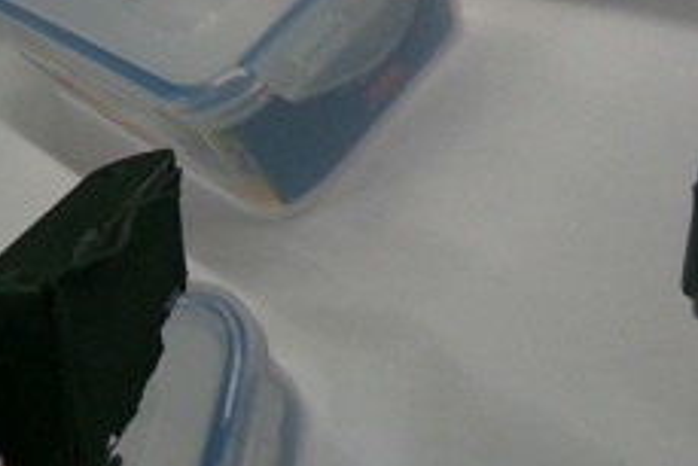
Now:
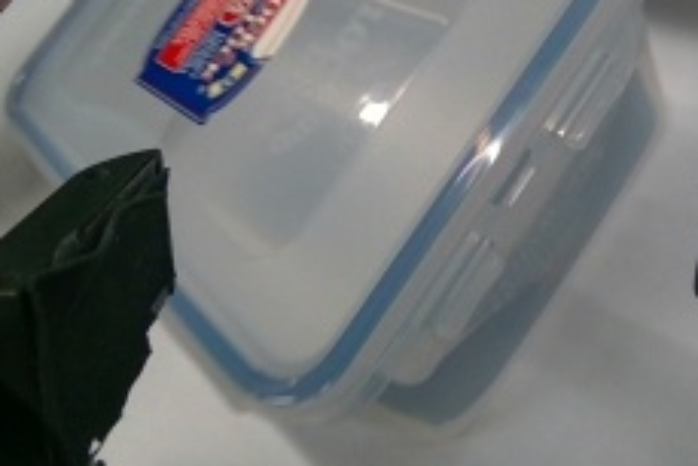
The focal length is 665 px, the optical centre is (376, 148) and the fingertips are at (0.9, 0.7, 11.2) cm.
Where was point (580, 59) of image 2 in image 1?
out of view
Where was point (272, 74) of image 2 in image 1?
out of view
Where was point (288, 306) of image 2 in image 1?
[198, 48]
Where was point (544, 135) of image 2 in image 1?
out of view
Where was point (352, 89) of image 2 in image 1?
out of view
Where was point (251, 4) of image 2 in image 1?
out of view
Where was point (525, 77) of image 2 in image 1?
out of view
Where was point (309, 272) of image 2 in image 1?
[219, 30]
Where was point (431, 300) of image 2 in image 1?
[300, 46]
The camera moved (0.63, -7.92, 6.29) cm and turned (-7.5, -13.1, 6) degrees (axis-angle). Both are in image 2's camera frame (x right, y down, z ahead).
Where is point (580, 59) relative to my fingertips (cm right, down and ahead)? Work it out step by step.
In image 1: out of view, so can't triangulate
Depth by eye ~ 12.6 cm
Right of the camera = (x - centre x) * depth / focal length = (580 - 376) * 12.6 / 665 = 3.9 cm
Down from the camera = (y - centre y) * depth / focal length = (59 - 148) * 12.6 / 665 = -1.7 cm
From the fingertips = (right, down, depth) - fingertips = (3.9, -1.7, 12.6) - (0.9, 0.7, 11.2) = (3.0, -2.4, 1.4) cm
Between the fingers? no
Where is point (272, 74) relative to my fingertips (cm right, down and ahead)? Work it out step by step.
In image 1: out of view, so can't triangulate
Depth by eye ~ 15.8 cm
Right of the camera = (x - centre x) * depth / focal length = (272 - 376) * 15.8 / 665 = -2.5 cm
Down from the camera = (y - centre y) * depth / focal length = (74 - 148) * 15.8 / 665 = -1.8 cm
From the fingertips = (right, down, depth) - fingertips = (-2.5, -1.8, 15.8) - (0.9, 0.7, 11.2) = (-3.4, -2.5, 4.6) cm
Between the fingers? no
